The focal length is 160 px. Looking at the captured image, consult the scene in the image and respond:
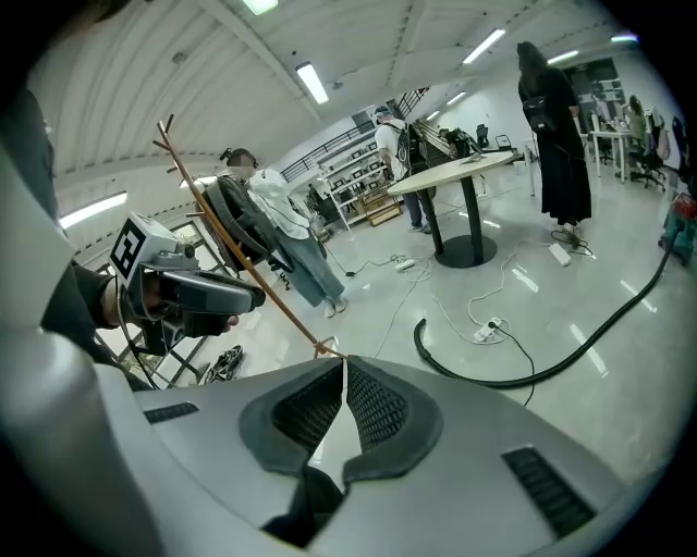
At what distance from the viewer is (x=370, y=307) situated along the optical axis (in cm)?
139.5

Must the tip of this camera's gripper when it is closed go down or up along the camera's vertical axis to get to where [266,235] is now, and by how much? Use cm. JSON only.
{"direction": "up", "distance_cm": 24.2}

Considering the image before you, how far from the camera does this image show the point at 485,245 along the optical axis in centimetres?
123.8

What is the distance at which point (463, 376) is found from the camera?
62.0cm

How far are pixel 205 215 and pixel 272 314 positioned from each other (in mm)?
1892

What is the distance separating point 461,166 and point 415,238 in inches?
48.93

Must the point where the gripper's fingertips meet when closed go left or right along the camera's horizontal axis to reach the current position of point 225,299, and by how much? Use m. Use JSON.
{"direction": "left", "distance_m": 0.110}

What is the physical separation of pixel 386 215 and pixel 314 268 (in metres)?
2.545

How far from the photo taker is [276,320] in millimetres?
2056

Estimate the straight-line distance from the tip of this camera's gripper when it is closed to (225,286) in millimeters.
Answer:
126

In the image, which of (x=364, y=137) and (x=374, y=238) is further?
(x=364, y=137)

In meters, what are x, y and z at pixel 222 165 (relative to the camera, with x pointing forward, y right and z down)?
(2.695, -2.672, -2.381)

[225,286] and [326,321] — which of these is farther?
[326,321]

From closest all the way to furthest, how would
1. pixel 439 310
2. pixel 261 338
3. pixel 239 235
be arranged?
pixel 239 235 → pixel 439 310 → pixel 261 338

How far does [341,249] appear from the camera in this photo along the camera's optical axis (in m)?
3.118

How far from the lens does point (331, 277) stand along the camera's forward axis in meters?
1.390

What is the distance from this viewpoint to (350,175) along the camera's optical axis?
12.155 ft

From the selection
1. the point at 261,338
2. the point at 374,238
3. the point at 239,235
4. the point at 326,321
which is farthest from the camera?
the point at 374,238

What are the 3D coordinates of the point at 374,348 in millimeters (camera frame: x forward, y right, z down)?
(1040, 189, 491)

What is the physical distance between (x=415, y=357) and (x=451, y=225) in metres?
1.747

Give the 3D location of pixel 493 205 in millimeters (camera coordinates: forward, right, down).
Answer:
(1696, 2013, -956)

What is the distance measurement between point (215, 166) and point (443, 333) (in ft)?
15.000

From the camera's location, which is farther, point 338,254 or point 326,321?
point 338,254

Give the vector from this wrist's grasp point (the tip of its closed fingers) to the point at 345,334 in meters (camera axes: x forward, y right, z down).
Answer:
(1.169, 0.007, 0.422)

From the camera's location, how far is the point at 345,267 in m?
2.355

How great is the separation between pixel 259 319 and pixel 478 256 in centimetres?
280.3

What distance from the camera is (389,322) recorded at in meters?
1.156
